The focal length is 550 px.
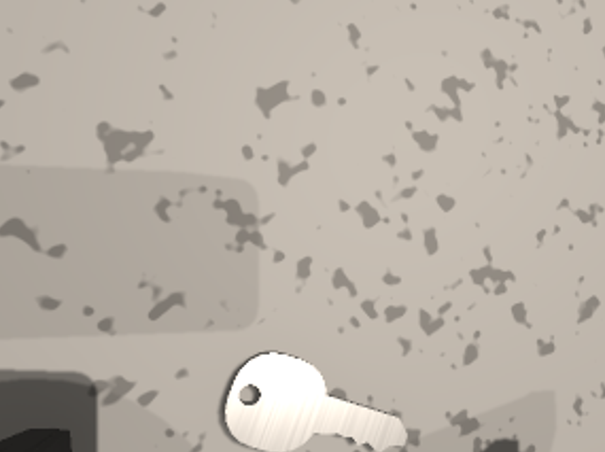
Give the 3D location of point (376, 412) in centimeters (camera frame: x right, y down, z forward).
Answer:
(1.5, 3.8, 10.9)

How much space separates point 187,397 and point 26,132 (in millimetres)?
54

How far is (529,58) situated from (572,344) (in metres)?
0.067

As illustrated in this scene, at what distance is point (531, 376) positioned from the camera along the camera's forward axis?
118mm

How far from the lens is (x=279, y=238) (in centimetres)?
11.0

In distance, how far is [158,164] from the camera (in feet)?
0.353

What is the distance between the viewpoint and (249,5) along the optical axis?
0.113 metres

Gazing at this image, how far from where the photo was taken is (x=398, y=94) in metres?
0.117

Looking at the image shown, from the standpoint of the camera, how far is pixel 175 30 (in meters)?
0.110

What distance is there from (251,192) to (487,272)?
0.176ft

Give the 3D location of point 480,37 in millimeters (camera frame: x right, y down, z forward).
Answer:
(39, -42, 121)

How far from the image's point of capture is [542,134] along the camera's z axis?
123 millimetres

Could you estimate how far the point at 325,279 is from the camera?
0.112m
